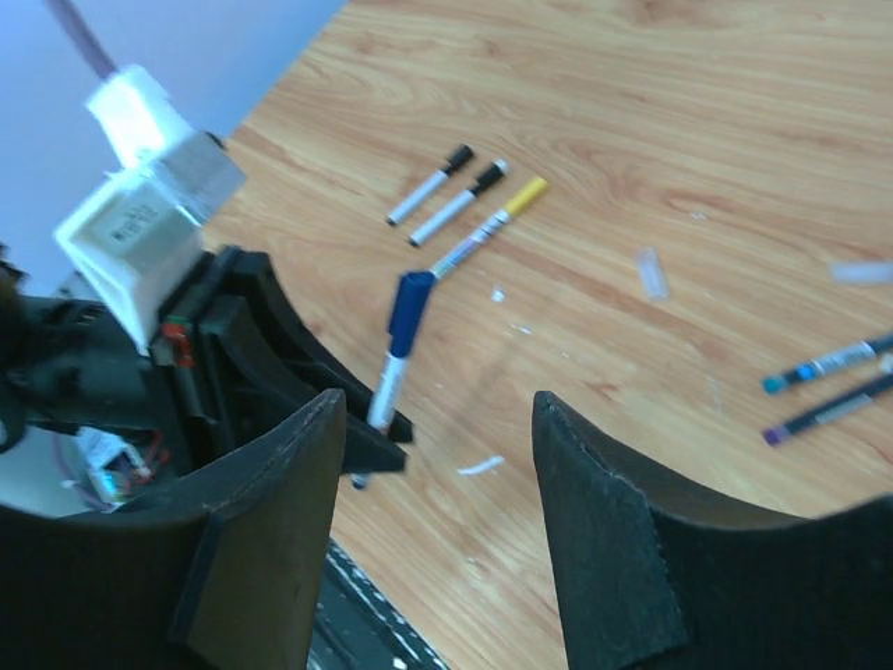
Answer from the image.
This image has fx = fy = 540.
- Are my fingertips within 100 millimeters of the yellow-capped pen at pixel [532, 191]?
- no
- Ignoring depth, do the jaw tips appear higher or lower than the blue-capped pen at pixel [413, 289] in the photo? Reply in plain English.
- The jaw tips are lower in the photo.
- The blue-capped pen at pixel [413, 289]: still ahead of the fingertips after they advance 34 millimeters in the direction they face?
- yes
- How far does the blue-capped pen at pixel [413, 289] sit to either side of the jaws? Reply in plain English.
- 5 millimeters to the left to line up with the blue-capped pen at pixel [413, 289].
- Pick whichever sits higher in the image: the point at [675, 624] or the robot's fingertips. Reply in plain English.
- The robot's fingertips are higher in the image.
